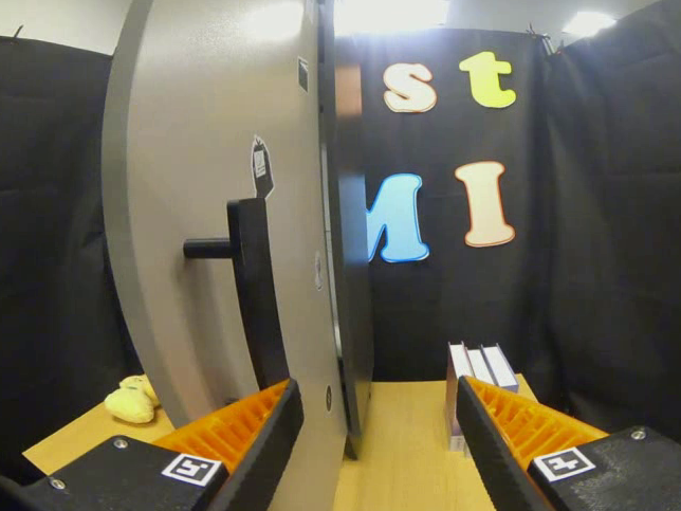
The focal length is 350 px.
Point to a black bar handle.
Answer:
[253, 287]

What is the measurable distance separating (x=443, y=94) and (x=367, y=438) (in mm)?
1160

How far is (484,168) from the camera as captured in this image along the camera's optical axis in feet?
3.214

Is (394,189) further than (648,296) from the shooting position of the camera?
Yes

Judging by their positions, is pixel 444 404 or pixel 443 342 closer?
pixel 444 404

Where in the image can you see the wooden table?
(406,498)

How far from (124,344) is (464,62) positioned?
1675 millimetres

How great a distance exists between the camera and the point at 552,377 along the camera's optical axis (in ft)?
2.932

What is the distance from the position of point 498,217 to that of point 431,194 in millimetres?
225

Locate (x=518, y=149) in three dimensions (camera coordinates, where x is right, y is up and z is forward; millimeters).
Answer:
(560, 385, 950)

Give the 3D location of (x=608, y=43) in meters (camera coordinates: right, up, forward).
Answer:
(0.758, 0.708, 0.586)

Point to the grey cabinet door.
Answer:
[205, 159]

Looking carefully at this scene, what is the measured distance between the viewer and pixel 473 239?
1.002 meters

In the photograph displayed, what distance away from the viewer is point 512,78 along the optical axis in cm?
93.7

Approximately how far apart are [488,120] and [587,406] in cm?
108.6

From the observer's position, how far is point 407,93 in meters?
1.031

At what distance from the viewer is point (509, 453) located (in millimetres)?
79

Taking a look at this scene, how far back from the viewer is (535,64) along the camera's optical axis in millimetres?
914

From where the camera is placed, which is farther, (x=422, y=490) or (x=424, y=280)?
(x=424, y=280)

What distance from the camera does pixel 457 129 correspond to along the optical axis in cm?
99.6
